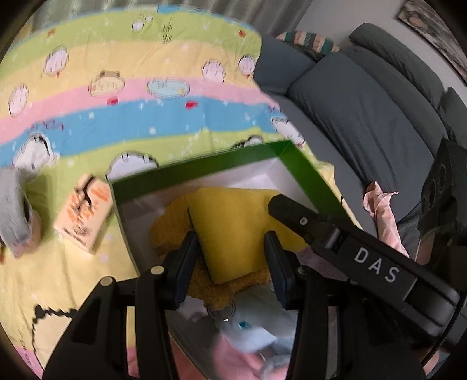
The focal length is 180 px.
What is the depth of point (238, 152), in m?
0.173
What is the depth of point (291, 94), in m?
0.648
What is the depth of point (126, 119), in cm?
24.2
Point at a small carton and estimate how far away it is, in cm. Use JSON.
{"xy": [81, 218], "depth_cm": 12.4}
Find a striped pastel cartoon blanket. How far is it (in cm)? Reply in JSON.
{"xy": [114, 94], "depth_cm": 26.7}
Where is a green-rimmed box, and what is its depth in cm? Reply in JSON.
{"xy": [278, 165], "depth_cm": 23.9}
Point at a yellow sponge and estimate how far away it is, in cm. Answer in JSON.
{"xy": [231, 221], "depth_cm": 11.7}
